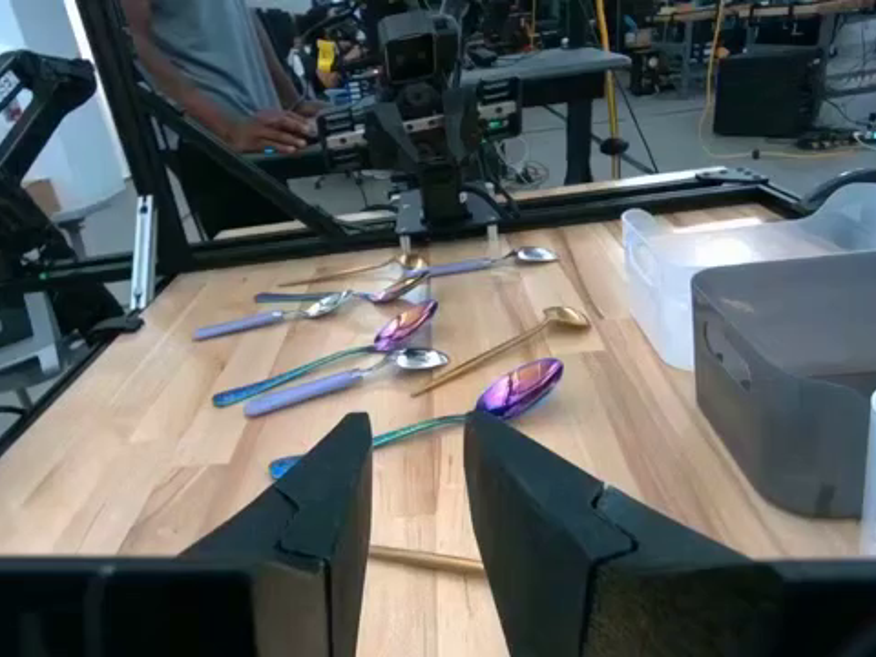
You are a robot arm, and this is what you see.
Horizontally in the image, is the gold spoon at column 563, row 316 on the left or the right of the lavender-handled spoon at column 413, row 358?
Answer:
Right.
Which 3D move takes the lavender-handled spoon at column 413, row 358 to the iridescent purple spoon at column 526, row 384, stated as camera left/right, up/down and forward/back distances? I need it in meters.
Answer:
Right 0.068 m, down 0.013 m, back 0.083 m.
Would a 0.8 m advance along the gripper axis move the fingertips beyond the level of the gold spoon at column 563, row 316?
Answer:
Yes.
